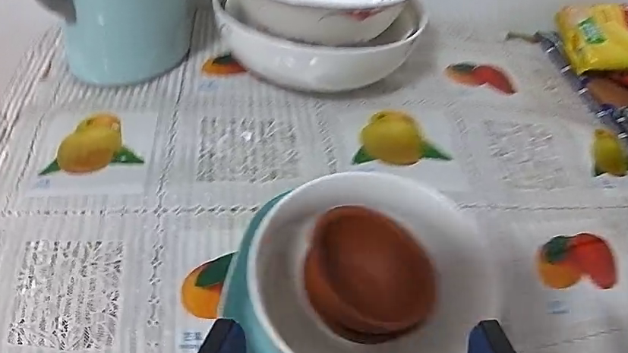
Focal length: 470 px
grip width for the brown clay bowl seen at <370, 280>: 7.0 cm
